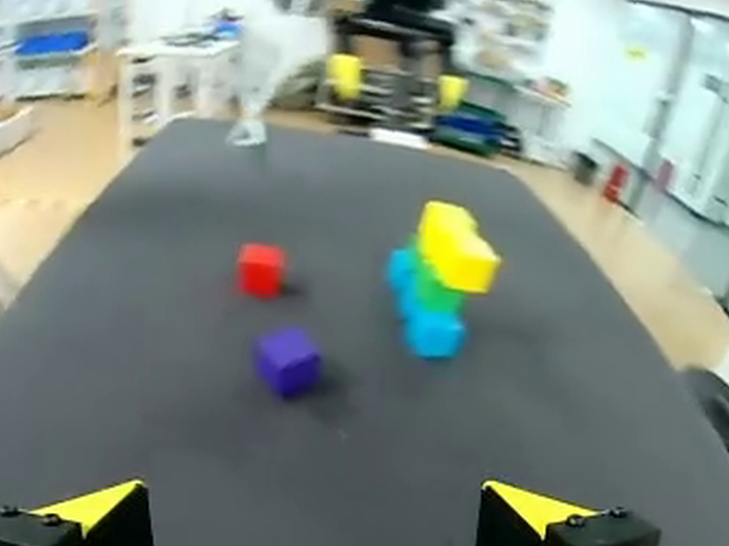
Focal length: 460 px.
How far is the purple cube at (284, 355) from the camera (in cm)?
30.4
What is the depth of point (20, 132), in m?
2.554
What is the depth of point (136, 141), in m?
2.724
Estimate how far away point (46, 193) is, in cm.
203.5
